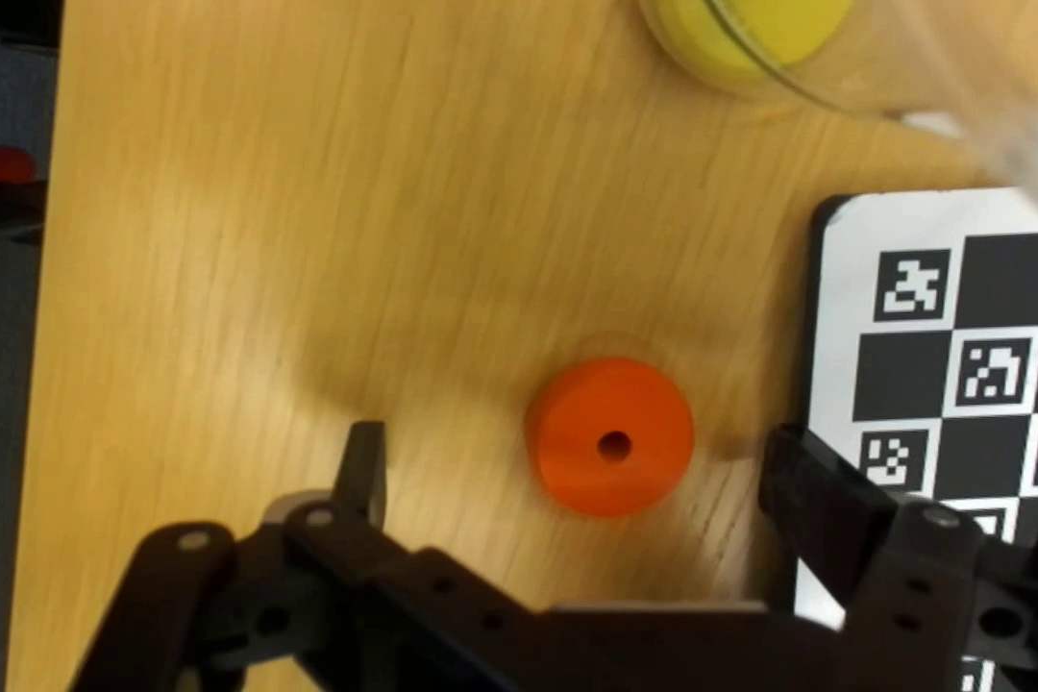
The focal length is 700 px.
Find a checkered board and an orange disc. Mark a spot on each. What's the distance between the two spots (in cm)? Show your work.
Checkered board: at (929, 392), depth ≈ 15.5 cm
Orange disc: at (609, 419), depth ≈ 15.4 cm
Offset in the image plane ≈ 7.1 cm
Depth offset = 15.5 − 15.4 = 0.1 cm
Distance = √(offset in the image plane² + depth offset²) = √(7.1² + 0.1²) = 7.1 cm
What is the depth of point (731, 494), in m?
0.172
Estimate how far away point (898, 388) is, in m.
0.155
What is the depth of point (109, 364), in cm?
16.0
